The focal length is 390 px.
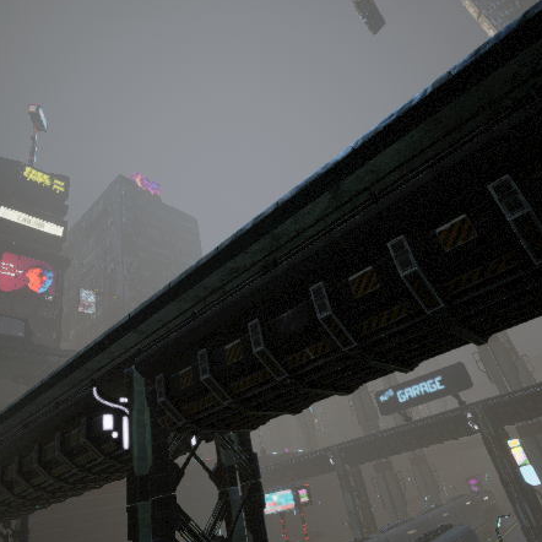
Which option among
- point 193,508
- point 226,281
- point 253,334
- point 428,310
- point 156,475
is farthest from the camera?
point 193,508

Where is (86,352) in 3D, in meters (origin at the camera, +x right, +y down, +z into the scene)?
(-4.00, 1.78, 8.41)

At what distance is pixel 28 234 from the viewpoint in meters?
51.5

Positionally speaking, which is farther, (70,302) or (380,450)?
(70,302)

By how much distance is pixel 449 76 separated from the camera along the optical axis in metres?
4.33

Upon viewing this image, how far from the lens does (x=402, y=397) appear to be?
31622 mm

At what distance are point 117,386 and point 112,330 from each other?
12.5ft

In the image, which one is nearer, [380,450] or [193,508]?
[380,450]

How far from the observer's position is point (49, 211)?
5568cm

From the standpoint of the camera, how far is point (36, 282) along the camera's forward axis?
151ft

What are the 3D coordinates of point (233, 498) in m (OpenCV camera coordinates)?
(-0.95, 5.78, 9.67)

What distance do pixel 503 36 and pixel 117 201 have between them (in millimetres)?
68090

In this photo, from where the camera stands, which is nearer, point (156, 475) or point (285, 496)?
point (156, 475)

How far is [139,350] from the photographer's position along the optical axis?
27.6 feet

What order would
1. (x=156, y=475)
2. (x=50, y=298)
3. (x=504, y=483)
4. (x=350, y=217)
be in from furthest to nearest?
(x=50, y=298) > (x=504, y=483) > (x=156, y=475) > (x=350, y=217)

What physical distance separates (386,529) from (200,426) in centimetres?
3021

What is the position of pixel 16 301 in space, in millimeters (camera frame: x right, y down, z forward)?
(-30118, 3663, 46215)

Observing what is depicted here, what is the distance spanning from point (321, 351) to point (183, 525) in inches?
189

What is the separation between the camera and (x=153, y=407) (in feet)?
27.9

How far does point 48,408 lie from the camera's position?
11.1 metres

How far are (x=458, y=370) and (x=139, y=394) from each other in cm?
2722

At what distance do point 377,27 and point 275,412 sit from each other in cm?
4502

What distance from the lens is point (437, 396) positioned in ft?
98.4
